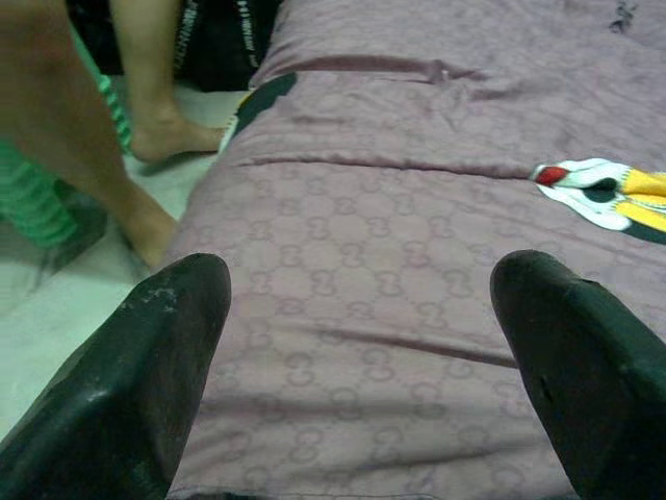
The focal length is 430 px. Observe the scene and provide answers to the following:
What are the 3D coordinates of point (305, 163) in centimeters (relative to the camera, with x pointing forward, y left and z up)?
(28.2, 1.8, 5.6)

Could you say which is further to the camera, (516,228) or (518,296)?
(516,228)

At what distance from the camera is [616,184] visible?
266 millimetres

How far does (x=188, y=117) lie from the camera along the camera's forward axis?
1023 millimetres

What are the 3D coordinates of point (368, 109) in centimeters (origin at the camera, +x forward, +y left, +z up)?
(33.1, -2.8, 10.7)

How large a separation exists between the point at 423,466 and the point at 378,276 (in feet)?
0.287

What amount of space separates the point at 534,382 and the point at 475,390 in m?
0.103

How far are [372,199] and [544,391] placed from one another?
0.608ft

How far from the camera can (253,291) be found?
0.214 metres

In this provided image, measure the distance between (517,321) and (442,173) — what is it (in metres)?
0.195

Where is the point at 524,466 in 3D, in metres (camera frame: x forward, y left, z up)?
(0.175, -0.080, -0.090)

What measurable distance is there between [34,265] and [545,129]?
33.92 inches

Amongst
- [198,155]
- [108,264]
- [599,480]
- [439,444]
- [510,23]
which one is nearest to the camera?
[599,480]

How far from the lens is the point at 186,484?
0.178 metres

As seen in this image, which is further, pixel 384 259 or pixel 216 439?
pixel 384 259

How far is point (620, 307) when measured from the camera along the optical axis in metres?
0.068

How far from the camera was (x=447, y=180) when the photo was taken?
0.884 ft

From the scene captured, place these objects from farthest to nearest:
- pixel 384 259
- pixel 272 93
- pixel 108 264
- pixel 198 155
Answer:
pixel 198 155
pixel 108 264
pixel 272 93
pixel 384 259

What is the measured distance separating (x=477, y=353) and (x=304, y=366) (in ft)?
0.249

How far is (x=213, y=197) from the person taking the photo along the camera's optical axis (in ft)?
0.897

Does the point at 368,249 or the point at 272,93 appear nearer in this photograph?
the point at 368,249

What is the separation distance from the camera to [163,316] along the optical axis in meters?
0.068

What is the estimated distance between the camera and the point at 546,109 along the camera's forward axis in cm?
33.0
